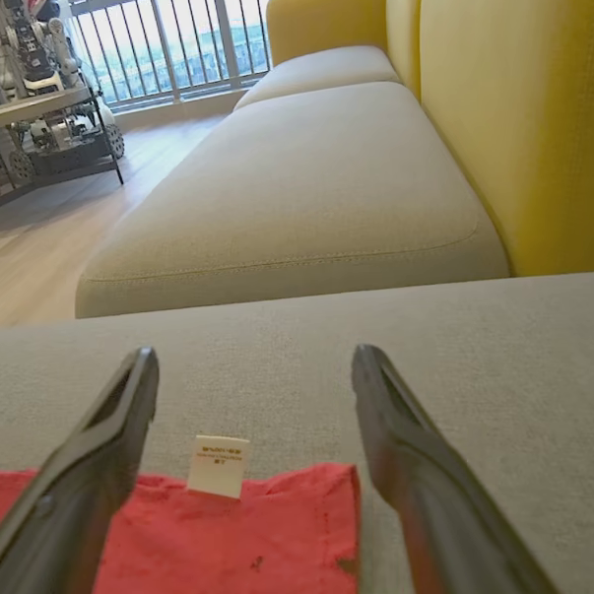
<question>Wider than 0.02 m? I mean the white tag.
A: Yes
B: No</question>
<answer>A</answer>
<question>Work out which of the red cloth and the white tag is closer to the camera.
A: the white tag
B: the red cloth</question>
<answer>B</answer>
